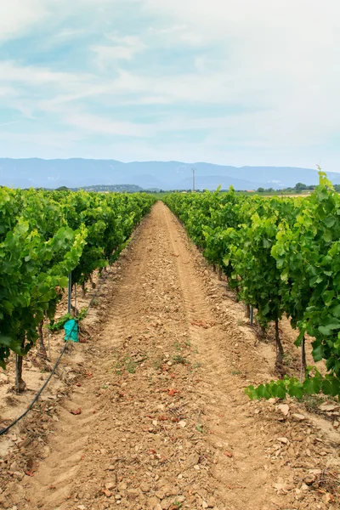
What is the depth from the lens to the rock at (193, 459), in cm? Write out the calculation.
Edge pixels: (186, 460), (199, 460)
Actual size across the line of sight ≈ 15.8 cm
Size in pixels = 199 - 186 = 13 px
Focal length ≈ 400 px
Depth = focal length × actual size / size in pixels = 400 × 15.8 / 13 = 486.2 cm
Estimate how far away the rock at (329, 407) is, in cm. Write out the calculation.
Edge pixels: (318, 407), (339, 407)
Actual size across the line of sight ≈ 32.0 cm
Size in pixels = 339 - 318 = 21 px
Depth = focal length × actual size / size in pixels = 400 × 32.0 / 21 = 609.5 cm
